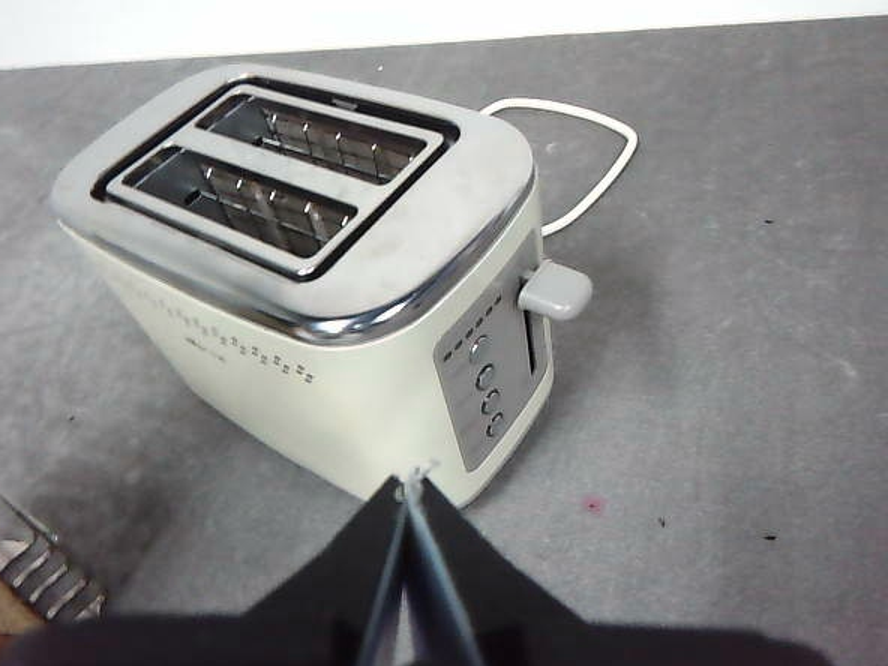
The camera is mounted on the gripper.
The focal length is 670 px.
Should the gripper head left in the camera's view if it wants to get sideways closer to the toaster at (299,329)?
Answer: yes
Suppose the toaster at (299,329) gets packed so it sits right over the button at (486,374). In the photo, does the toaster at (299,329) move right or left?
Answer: right
